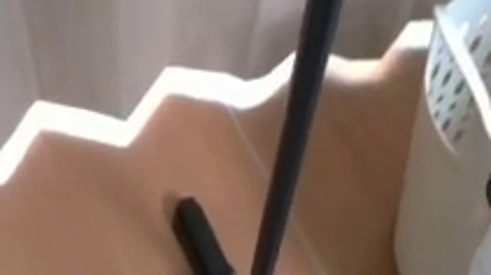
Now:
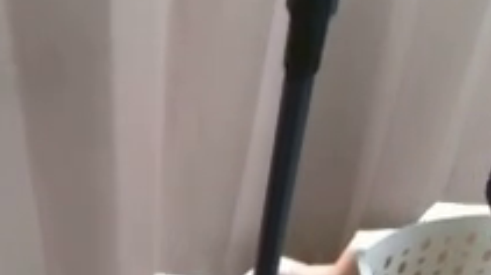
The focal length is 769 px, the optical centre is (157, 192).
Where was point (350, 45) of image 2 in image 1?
out of view
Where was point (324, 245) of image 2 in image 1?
[366, 37]
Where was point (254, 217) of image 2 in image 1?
out of view
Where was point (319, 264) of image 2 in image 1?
[362, 59]
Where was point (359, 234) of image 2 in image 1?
[411, 21]
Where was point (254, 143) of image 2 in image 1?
out of view
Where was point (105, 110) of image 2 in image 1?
out of view
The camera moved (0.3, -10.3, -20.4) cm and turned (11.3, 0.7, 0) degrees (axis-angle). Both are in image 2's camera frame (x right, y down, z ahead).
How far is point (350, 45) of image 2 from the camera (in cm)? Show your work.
Match in image 1: out of view, so can't triangulate
Depth ≈ 108.7 cm
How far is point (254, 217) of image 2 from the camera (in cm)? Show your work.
Match in image 1: out of view, so can't triangulate
Depth ≈ 124.9 cm
